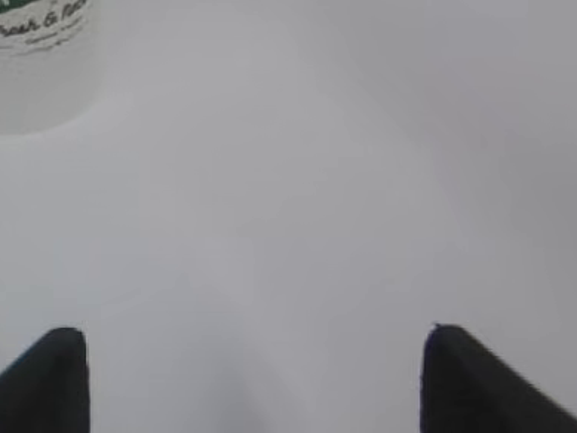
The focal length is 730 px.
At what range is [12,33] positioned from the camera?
0.710 ft

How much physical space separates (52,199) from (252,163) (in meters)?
0.069

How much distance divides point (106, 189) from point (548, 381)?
0.147 meters

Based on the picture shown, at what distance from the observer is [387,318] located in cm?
21.8

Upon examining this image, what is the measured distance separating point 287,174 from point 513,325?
87mm

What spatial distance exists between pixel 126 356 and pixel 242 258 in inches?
1.85

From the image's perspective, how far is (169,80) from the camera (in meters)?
0.279

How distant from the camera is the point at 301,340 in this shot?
0.211 metres

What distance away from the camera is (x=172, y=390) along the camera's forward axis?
198 mm

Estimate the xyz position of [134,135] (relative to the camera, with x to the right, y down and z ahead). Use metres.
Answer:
(-0.056, -0.029, 0.259)

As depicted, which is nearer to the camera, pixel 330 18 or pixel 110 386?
pixel 110 386

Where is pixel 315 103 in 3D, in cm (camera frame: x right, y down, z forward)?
(1.0, -4.3, 27.6)

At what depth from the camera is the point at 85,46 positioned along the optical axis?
242 millimetres

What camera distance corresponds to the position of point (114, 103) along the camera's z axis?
0.269 meters

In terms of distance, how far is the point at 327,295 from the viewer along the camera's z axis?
22.1 centimetres

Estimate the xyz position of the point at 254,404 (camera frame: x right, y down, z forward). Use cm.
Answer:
(-0.9, 5.0, 19.7)

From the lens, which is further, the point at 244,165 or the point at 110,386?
the point at 244,165

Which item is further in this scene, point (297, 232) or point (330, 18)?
point (330, 18)

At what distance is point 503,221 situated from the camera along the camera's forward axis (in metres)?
0.245

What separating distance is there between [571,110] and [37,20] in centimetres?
19.5

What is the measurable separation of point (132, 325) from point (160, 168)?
6.3 centimetres
